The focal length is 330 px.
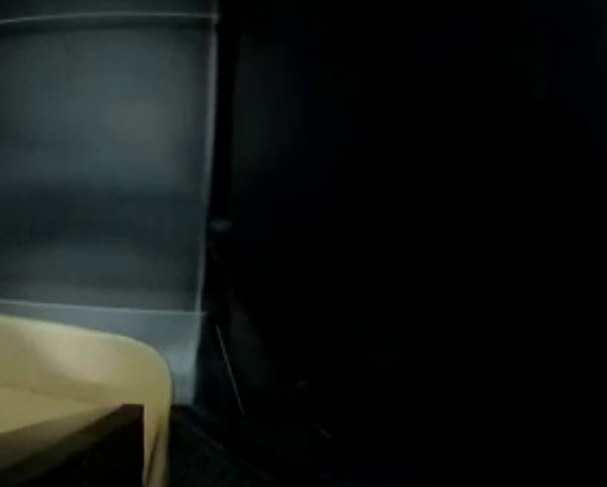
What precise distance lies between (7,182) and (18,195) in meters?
0.018

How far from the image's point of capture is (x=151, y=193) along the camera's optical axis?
0.915 feet

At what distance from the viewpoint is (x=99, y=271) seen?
0.276m

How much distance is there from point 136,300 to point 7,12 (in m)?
0.322

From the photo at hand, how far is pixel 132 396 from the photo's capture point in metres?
0.127

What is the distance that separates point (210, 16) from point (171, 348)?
33.0cm

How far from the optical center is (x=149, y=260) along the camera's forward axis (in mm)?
292

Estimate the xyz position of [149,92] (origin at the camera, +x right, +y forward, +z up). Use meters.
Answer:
(-0.129, 0.258, 0.139)

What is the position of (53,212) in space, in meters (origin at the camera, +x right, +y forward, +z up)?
(-0.229, 0.246, 0.030)

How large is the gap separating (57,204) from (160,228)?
10.4cm

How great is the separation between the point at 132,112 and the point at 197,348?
24.4 cm

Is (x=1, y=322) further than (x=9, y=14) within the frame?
No

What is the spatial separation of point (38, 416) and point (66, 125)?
0.824 ft

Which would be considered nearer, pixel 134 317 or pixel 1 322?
pixel 1 322

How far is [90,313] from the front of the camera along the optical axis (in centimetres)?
27.9

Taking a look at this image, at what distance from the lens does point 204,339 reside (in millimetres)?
317

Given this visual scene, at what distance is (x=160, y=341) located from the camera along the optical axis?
0.305 metres

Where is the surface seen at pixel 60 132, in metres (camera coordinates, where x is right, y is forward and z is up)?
(-0.212, 0.233, 0.106)

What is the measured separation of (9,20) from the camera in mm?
187

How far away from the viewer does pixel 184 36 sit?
25.9 cm
